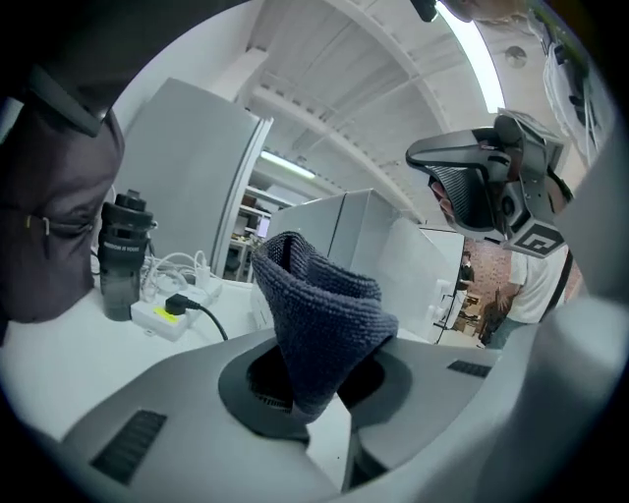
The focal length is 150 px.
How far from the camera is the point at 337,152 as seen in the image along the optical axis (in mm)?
2663

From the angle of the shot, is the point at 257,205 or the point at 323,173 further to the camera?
the point at 257,205

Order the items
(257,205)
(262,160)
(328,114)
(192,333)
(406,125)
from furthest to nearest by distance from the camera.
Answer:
(257,205) → (262,160) → (328,114) → (406,125) → (192,333)

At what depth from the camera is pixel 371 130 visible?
1.839m

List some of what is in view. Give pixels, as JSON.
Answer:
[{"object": "power strip", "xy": [165, 317]}, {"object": "dark blue cloth", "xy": [320, 308]}, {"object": "black bottle", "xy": [123, 256]}]

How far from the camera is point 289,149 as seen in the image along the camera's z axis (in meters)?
2.933

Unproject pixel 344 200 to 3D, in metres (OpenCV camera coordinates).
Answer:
(0.032, -0.048, 0.142)

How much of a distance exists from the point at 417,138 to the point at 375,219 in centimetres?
269.3

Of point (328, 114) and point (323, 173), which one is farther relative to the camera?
point (323, 173)

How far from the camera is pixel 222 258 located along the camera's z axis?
22.51 inches

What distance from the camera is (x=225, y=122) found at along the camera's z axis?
1.541 ft

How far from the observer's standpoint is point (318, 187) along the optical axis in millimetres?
4231

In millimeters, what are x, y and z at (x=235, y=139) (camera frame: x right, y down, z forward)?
(-340, -483, 521)

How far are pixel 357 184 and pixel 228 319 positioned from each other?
419.0cm

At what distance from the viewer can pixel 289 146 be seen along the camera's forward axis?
2.815m

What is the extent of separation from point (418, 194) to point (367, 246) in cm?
420.6

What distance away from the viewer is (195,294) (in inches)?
10.65

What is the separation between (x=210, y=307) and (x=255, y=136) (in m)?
0.721
